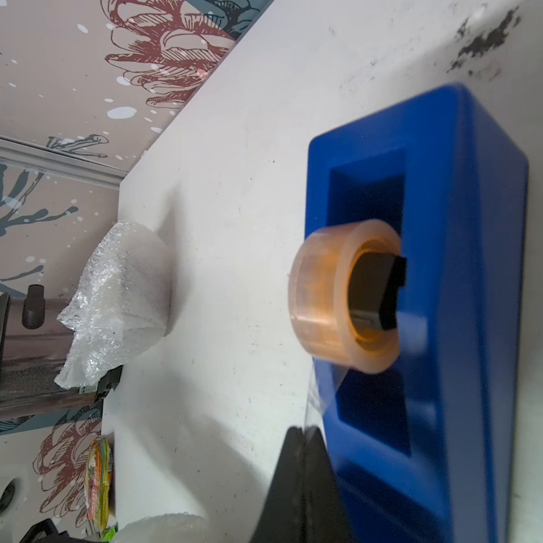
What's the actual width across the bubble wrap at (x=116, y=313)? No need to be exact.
12 cm.

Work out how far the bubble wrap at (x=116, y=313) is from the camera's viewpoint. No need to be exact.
33 cm.

